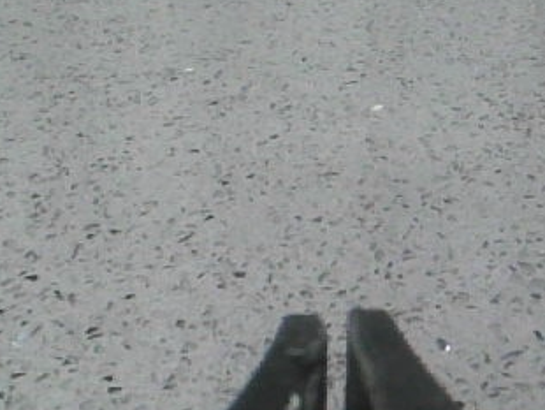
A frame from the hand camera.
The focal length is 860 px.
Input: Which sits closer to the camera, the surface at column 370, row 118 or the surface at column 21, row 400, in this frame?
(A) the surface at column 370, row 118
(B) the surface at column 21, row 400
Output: B
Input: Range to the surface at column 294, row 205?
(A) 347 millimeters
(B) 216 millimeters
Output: B
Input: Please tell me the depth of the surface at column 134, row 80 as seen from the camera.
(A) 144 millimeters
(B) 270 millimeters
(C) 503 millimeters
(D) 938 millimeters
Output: B
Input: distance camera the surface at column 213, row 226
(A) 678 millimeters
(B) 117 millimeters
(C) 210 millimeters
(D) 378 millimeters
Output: C
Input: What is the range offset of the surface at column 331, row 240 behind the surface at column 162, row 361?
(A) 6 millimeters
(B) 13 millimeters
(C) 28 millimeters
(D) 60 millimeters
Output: C
